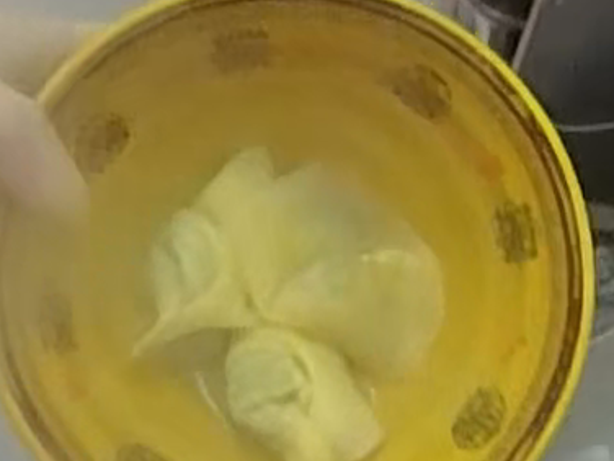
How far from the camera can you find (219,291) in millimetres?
358

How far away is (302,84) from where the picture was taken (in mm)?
365

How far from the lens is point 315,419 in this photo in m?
0.35

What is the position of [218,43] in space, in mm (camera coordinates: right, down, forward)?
(-27, -57, 354)

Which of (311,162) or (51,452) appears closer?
(51,452)

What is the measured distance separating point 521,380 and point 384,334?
4.7cm

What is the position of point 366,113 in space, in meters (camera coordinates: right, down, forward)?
(0.019, -0.037, 0.368)

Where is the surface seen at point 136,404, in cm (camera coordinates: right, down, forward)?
(-5.2, 5.3, 35.5)

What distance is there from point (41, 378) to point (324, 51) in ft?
0.42

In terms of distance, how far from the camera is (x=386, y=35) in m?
0.34

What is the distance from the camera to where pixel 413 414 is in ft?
1.18

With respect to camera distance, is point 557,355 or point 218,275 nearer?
point 557,355

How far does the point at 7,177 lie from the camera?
31.8 cm

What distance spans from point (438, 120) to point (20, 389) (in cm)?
14.9

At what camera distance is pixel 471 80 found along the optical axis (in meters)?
0.34

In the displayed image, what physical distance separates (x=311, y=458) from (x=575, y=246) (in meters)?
0.10

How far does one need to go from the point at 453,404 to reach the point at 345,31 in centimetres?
11.9

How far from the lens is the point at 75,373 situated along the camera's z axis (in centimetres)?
34.7

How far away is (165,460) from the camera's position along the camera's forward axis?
13.80 inches

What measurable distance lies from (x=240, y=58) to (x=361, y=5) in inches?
1.72
